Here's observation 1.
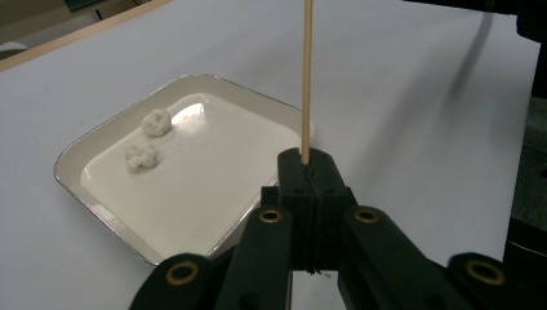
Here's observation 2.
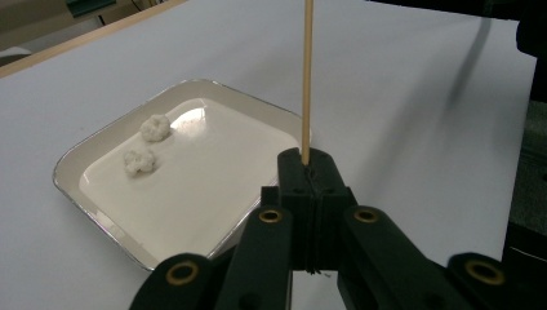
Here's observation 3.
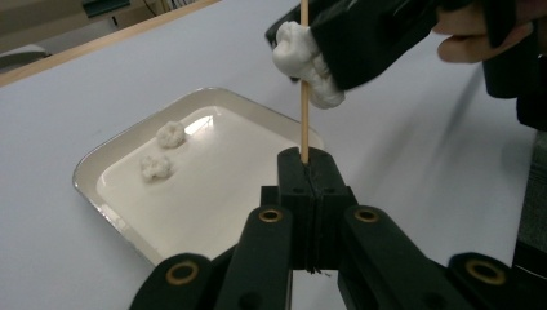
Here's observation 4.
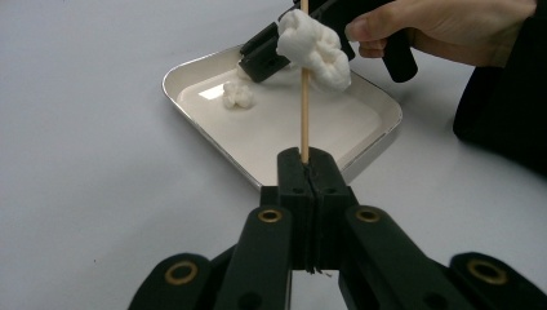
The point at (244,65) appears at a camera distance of 23.6 centimeters.
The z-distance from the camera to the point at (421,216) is 18.5 centimeters.
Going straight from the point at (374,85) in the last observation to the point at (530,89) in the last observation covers 10.5 centimeters.
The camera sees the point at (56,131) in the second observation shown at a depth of 25.9 centimeters.
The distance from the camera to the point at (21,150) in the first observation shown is 23.7 centimeters.
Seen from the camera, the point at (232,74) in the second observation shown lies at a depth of 31.3 centimeters.
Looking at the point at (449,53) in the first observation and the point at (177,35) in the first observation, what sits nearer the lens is the point at (449,53) in the first observation.
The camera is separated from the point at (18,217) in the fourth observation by 14.8 centimeters.
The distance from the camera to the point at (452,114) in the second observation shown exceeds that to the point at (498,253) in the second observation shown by 8.4 centimeters.
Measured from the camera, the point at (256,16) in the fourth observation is 34.6 centimeters away.
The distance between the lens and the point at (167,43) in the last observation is 27.7 centimeters.
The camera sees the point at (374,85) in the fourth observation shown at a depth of 24.3 centimeters.
